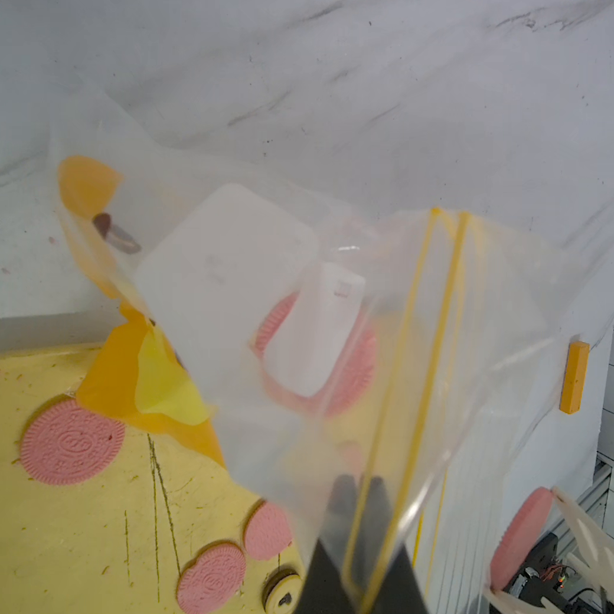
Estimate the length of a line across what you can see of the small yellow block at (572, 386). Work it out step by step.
Physical size ~ 9.5 cm
Edge pixels: (568, 414), (580, 342)
Size in pixels = sqrt((580 - 568)**2 + (414 - 342)**2) = 73 px
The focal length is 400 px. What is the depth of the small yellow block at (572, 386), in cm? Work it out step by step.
Depth = focal length * physical size / size in pixels = 400 * 9.5 / 73 = 52.1 cm
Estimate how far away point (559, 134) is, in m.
0.443
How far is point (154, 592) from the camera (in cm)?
24.3
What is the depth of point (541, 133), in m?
0.421
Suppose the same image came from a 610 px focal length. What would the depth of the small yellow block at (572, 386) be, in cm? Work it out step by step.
Depth = focal length * physical size / size in pixels = 610 * 9.5 / 73 = 79.4 cm
